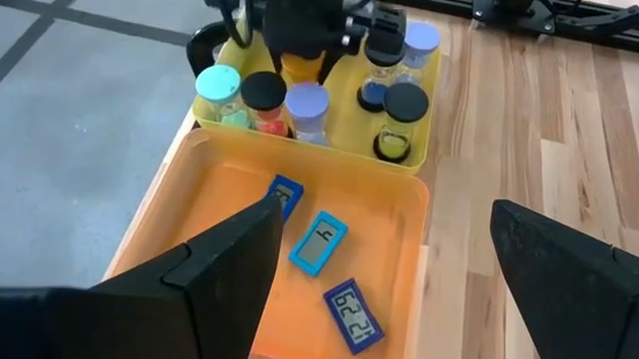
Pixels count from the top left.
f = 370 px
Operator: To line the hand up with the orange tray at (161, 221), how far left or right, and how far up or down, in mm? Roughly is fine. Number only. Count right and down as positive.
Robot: -208, 133
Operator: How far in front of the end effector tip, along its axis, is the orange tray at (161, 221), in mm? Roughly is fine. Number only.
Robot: 229
